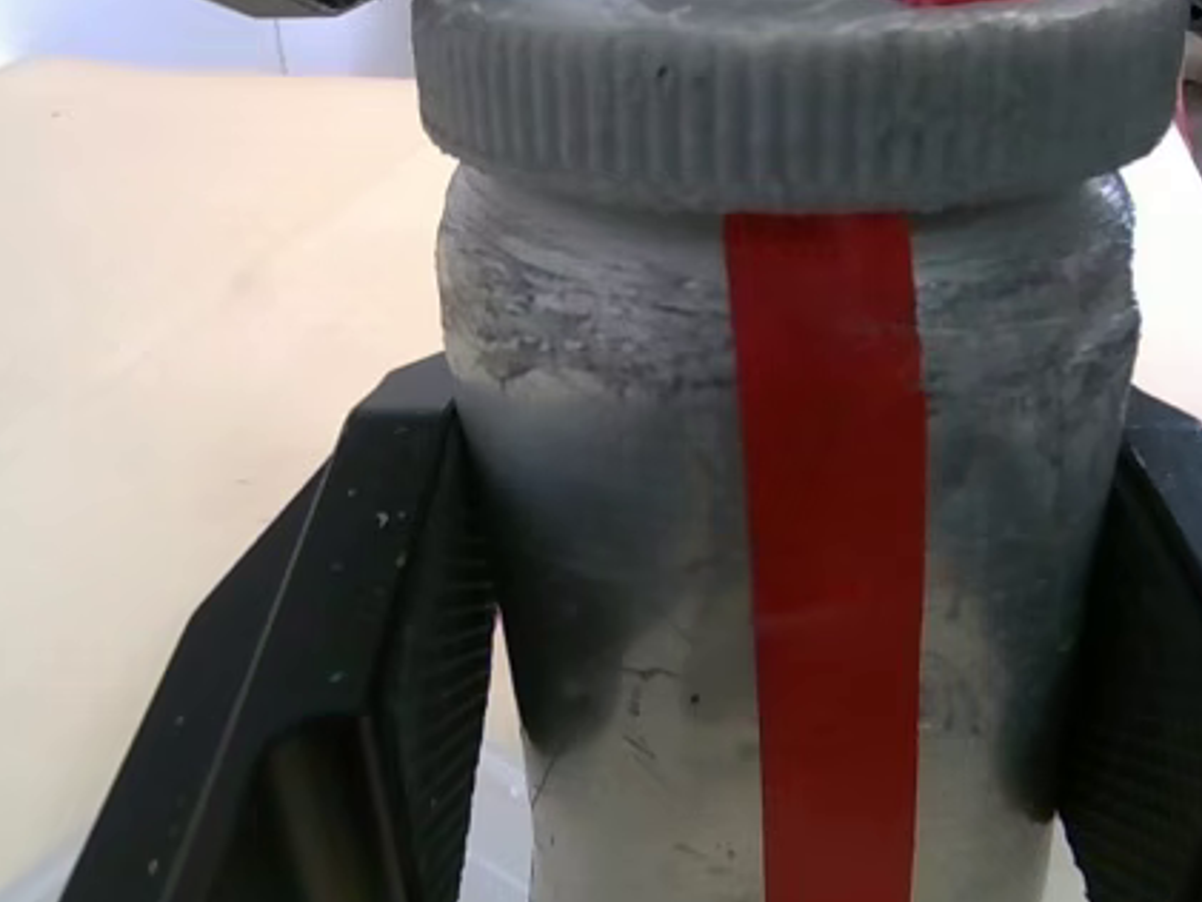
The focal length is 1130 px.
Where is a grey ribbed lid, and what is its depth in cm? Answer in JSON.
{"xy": [746, 64], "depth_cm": 5.6}
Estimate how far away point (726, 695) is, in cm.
6.8
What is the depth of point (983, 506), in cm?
6.4
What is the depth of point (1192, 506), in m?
0.068
